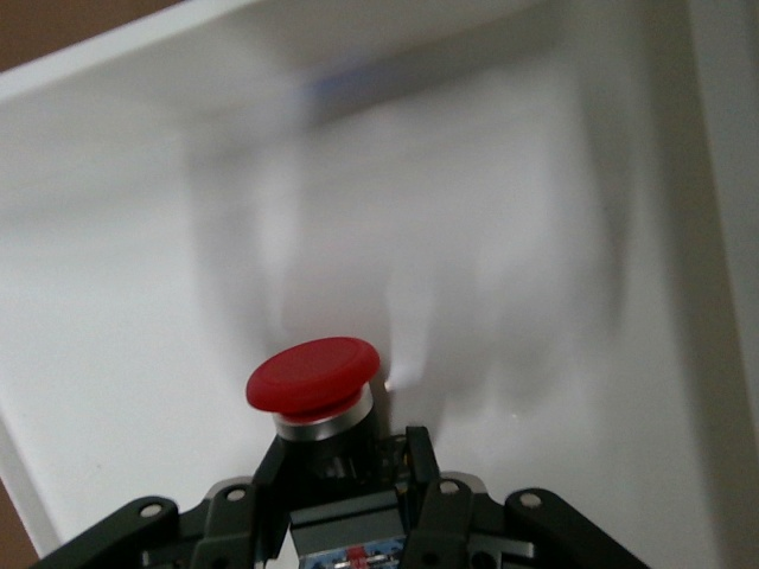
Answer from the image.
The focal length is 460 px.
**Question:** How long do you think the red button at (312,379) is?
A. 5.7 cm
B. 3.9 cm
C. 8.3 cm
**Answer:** B. 3.9 cm

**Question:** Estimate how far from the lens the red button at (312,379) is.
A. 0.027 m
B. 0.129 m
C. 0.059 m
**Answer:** B. 0.129 m

